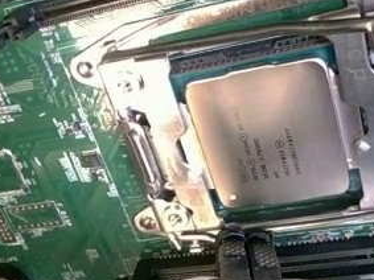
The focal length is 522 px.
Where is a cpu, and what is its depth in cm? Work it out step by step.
Pixel: (262, 131)
Edge pixels: (202, 149), (339, 122)
Size in the image = √((339 − 202)² + (149 − 122)²) = 140 px
Real size ≈ 3.8 cm
Distance = focal length × real size / size in the image = 522 × 3.8 / 140 = 14.2 cm
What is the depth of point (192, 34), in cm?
13.9
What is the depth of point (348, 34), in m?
0.127
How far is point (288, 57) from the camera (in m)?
0.134
